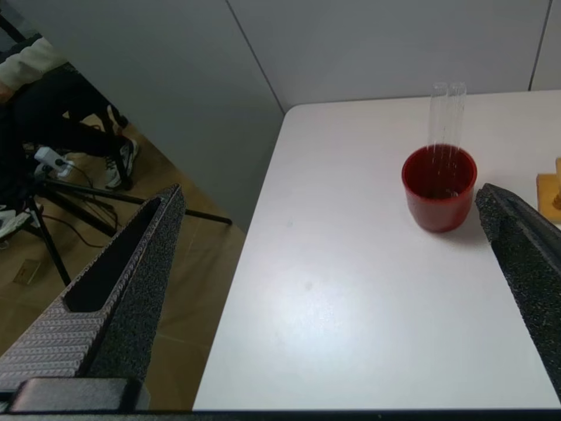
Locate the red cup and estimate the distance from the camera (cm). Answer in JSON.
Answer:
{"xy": [438, 186], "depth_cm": 49.2}

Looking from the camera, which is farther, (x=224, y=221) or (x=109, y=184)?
(x=109, y=184)

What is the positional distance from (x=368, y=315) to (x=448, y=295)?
99 mm

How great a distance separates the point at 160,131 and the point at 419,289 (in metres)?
0.715

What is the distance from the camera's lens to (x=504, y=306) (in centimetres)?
41.2

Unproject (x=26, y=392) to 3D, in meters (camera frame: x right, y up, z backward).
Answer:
(-0.042, -0.030, -0.064)

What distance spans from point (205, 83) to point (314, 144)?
24.8cm

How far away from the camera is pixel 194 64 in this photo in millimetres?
677

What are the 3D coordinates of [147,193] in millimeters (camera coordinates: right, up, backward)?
(-668, 88, -1941)

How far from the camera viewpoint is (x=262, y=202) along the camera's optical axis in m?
0.615

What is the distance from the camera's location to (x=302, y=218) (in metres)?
0.572

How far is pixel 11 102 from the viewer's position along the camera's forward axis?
4.918 feet

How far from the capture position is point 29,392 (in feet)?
0.210

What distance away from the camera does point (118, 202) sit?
1.992m

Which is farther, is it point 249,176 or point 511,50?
point 249,176

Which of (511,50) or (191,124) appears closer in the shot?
(511,50)

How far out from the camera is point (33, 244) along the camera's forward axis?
2.104 metres

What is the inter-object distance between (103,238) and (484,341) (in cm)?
185.4
